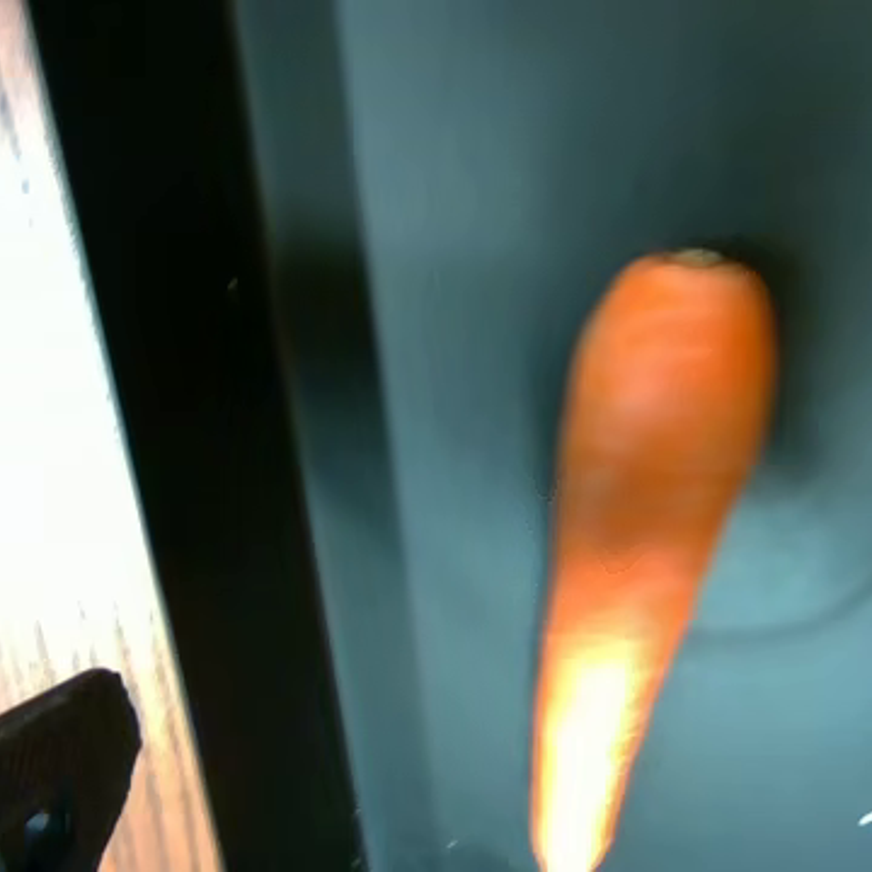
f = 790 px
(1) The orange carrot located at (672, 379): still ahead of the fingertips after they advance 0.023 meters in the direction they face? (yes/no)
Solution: Yes
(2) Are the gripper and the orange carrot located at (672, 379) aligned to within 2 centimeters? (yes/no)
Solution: No
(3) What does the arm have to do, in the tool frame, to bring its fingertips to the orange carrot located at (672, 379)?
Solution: 0.025 meters right; 0.029 meters up; 0.038 meters forward
